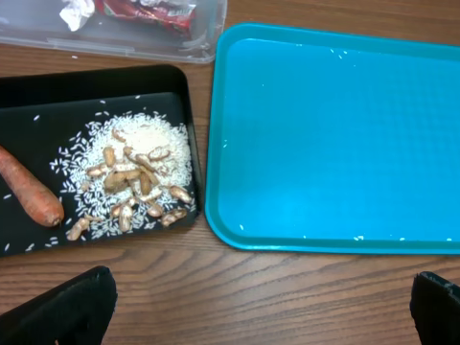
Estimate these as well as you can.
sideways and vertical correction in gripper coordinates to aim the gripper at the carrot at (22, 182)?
left 236 millimetres; down 68 millimetres
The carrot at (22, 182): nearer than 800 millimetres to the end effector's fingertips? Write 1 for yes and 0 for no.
1
